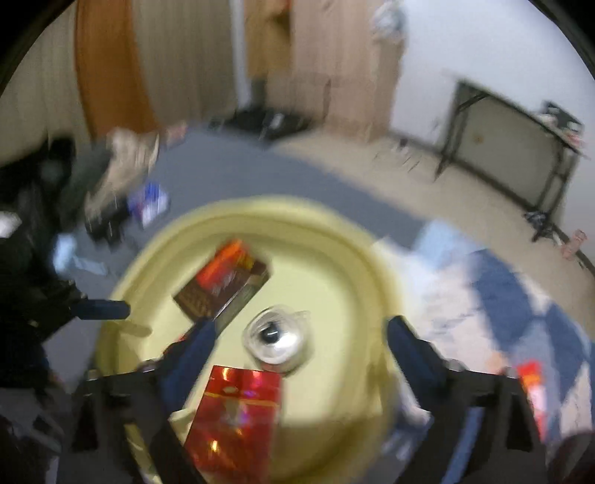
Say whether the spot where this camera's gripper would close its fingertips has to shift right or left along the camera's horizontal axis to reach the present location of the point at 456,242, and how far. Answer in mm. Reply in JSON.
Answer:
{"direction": "right", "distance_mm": 192}

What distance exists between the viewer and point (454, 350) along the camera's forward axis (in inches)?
6.57

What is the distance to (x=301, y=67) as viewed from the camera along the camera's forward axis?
139.1 centimetres

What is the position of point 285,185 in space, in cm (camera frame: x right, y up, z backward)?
(-2.5, 11.4, -36.6)

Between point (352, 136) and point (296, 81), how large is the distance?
67.3 cm

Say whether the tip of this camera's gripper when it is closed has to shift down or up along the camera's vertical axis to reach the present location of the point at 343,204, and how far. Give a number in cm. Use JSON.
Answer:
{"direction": "up", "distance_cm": 11.1}

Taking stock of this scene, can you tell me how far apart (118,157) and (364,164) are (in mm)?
1361

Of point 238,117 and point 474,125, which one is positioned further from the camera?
point 238,117

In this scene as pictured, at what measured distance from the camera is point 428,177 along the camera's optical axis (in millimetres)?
1320

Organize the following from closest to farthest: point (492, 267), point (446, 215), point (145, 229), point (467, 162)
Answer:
point (492, 267) < point (145, 229) < point (446, 215) < point (467, 162)

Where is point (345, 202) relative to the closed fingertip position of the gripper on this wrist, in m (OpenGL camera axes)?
(0.065, 0.114, -0.200)

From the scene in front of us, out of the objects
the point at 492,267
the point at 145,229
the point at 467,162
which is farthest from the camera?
the point at 467,162

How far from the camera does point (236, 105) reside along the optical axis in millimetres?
1807

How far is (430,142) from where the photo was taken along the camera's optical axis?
5.000ft

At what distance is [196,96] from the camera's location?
1448mm

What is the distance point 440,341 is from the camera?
174 mm

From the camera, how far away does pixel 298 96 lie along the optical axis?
1605mm

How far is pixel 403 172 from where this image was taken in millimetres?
1327

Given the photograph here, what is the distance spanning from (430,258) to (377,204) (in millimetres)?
122

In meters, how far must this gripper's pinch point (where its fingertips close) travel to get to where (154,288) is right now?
0.181

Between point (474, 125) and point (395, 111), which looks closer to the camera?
point (474, 125)

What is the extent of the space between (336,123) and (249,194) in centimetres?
159.4

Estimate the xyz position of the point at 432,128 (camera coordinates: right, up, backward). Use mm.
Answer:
(1069, 1028, -1429)

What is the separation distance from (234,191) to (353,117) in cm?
151.8

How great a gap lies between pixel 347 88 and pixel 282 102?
2.270 ft

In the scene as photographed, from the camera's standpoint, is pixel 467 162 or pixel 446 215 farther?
pixel 467 162

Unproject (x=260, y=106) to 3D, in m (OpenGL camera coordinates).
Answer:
(-0.386, 1.430, -1.856)
